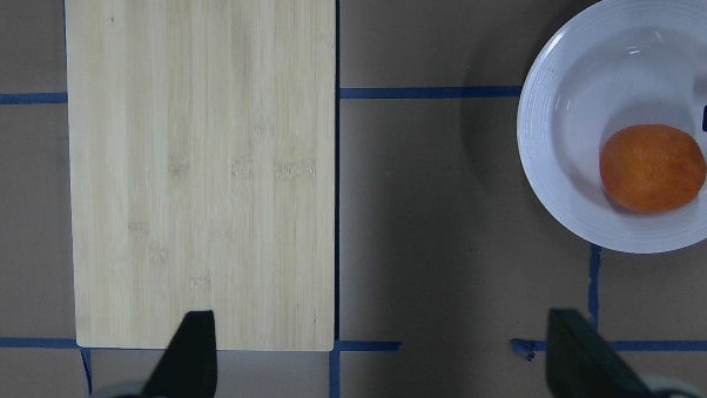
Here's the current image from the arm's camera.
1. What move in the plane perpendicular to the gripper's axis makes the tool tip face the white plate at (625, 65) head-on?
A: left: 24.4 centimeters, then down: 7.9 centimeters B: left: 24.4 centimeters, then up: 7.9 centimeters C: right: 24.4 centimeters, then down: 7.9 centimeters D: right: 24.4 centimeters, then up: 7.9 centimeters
D: right: 24.4 centimeters, then up: 7.9 centimeters
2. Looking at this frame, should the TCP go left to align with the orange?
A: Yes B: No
B: No
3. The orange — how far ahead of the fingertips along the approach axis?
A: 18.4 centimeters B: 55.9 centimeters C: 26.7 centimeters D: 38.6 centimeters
C: 26.7 centimeters
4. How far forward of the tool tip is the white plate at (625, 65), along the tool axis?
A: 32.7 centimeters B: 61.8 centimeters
A: 32.7 centimeters
